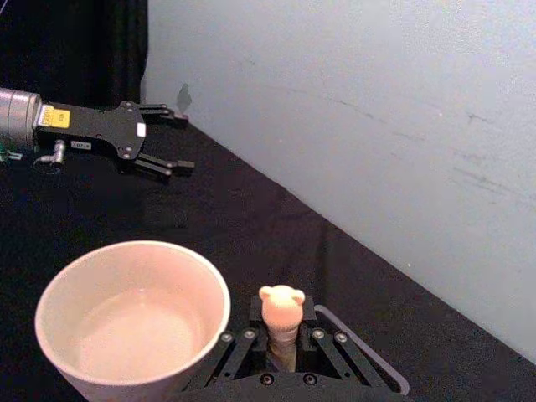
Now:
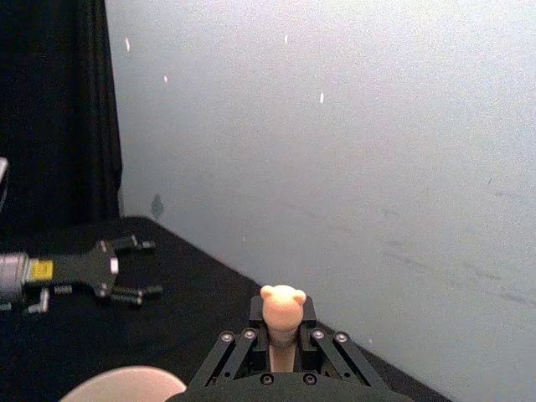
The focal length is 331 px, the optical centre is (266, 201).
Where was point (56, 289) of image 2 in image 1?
[73, 144]
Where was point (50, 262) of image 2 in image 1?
[67, 112]
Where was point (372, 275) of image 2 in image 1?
[431, 193]
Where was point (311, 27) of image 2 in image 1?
out of view
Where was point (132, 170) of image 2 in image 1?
[159, 53]
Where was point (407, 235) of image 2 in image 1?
[493, 148]
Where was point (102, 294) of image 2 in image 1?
[126, 156]
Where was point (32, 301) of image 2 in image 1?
[45, 152]
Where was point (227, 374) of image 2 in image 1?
on the gripper
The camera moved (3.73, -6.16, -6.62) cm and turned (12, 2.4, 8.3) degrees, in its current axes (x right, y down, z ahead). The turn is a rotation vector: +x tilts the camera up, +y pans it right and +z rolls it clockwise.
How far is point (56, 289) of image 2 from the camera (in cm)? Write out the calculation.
Match in image 1: (73, 144)
Lens distortion: small
Corrected for the turn = (73, 144) rotated by (-12, -2.4, -8.3) degrees = (54, 243)
Shift in y = 243 − 289 = -46 px
Pixels from centre = 243 − 201 = 42 px
Depth = (focal length × move down − pixels from centre × move ahead) ÷ shift = (331 × (-6.16) − 42 × (-6.62)) ÷ (-46) = (-2038.96 − (-278.04)) ÷ (-46) = -1760.92 ÷ (-46) = 38.3 cm
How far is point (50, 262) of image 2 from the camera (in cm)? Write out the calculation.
Match in image 1: (67, 112)
Lens distortion: small
Corrected for the turn = (67, 112) rotated by (-12, -2.4, -8.3) degrees = (47, 212)
Shift in y = 212 − 262 = -50 px
Pixels from centre = 212 − 201 = 11 px
Depth = (focal length × move down − pixels from centre × move ahead) ÷ shift = (331 × (-6.16) − 11 × (-6.62)) ÷ (-50) = (-2038.96 − (-72.82)) ÷ (-50) = -1966.14 ÷ (-50) = 39.3 cm
